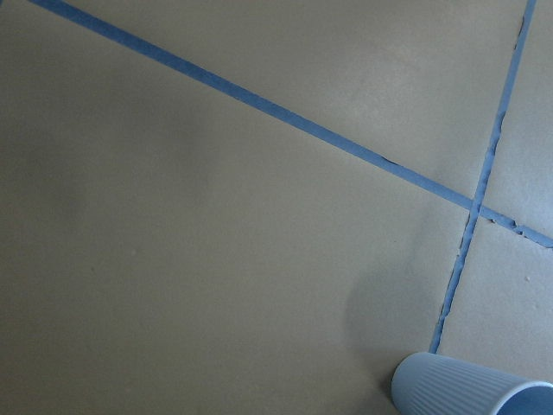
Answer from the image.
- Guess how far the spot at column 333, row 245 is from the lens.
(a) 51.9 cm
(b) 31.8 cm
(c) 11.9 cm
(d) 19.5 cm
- (b) 31.8 cm
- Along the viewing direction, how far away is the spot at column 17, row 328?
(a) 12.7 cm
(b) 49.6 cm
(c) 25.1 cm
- (c) 25.1 cm
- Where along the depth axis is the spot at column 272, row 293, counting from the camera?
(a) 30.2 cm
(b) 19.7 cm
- (a) 30.2 cm
